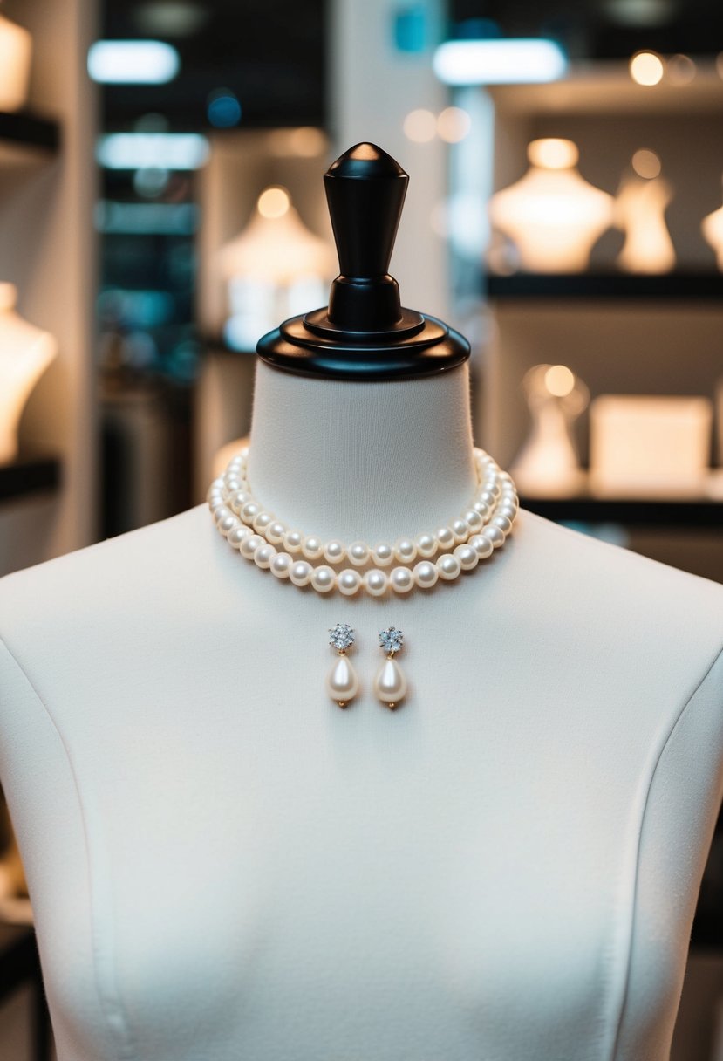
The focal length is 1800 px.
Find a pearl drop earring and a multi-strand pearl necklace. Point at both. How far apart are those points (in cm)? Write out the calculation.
Pearl drop earring: pixel (342, 667), depth: about 86.1 cm
Multi-strand pearl necklace: pixel (359, 555), depth: about 89.1 cm
Offset in the image plane: about 5.4 cm
Depth offset = 89.1 - 86.1 = 3.0 cm
Distance = sqrt(offset in the image plane^2 + depth offset^2) = sqrt(5.4^2 + 3.0^2) = 6.2 cm
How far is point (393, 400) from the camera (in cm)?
89.0
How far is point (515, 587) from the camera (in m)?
0.91
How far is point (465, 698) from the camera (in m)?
0.87
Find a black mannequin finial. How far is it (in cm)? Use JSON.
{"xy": [364, 290], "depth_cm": 87.8}
